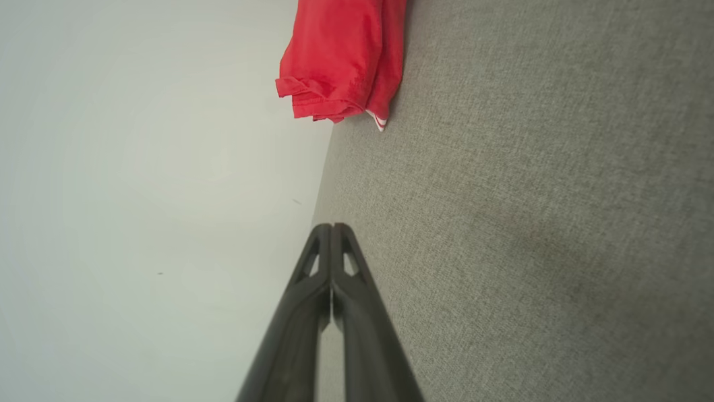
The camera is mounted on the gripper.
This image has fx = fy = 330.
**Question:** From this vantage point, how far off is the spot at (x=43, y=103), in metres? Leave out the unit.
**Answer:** 0.454

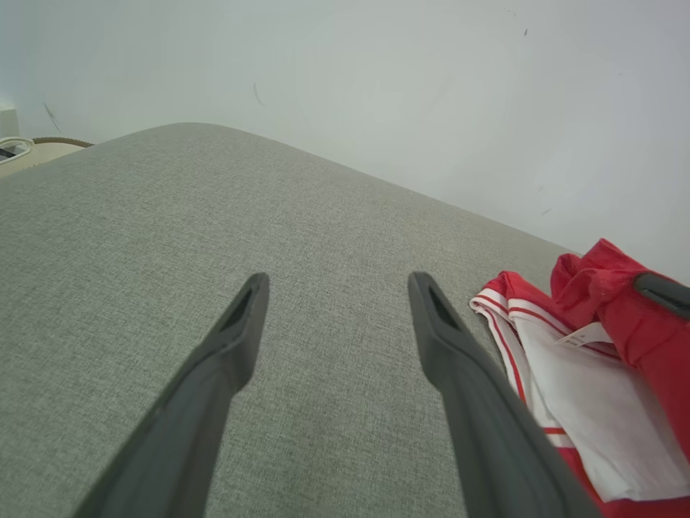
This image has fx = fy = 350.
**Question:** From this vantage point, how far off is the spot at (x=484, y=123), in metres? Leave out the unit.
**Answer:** 0.588

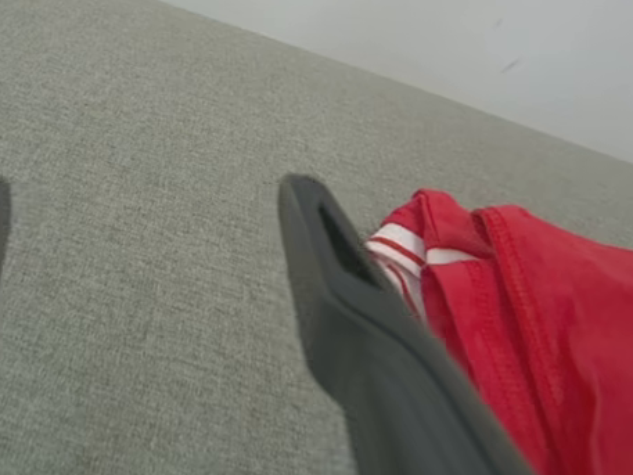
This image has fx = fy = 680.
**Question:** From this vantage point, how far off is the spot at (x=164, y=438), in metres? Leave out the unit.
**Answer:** 0.194

